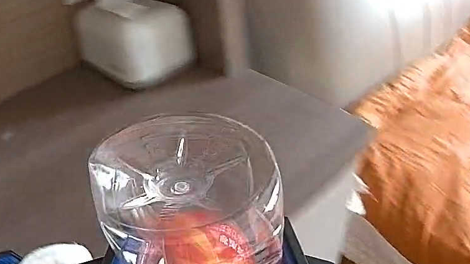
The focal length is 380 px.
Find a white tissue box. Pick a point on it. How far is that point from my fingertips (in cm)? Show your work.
Where the fingertips would meet: at (207, 242), depth ≈ 12.9 cm
White tissue box: at (137, 42), depth ≈ 45.9 cm
Ahead = object depth - fingertip depth = 45.9 - 12.9 = 33.0 cm
Right of the fingertips ≈ -8.4 cm
Down from the fingertips ≈ -15.4 cm
Distance = √(ahead² + right² + down²) = √(33.0² + (-8.4)² + (-15.4)²) = 37.4 cm
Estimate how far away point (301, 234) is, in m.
0.393
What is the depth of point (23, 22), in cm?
51.0
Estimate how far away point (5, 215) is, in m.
0.341
